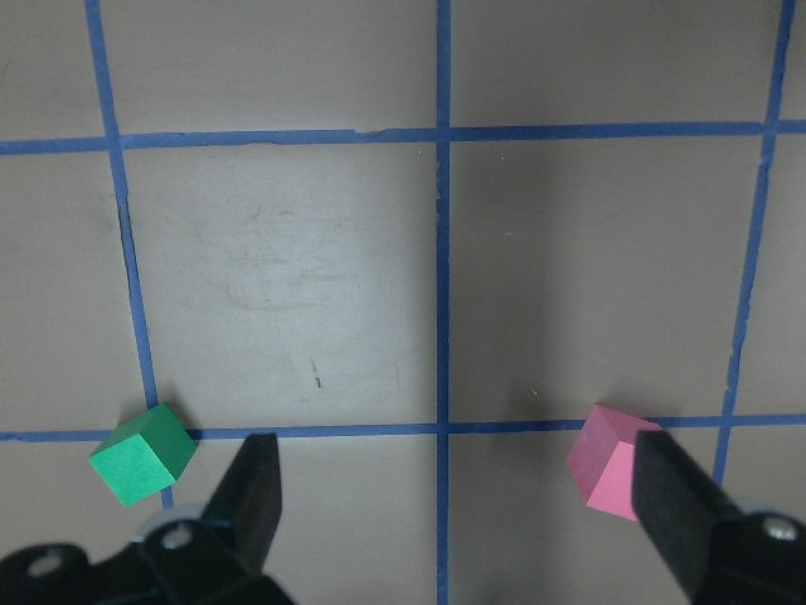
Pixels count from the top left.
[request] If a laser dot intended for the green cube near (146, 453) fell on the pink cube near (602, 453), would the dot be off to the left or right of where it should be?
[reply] Right.
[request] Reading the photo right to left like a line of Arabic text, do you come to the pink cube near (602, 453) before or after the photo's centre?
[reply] Before.
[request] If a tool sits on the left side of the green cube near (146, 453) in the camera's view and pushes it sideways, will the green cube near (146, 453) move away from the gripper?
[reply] No.
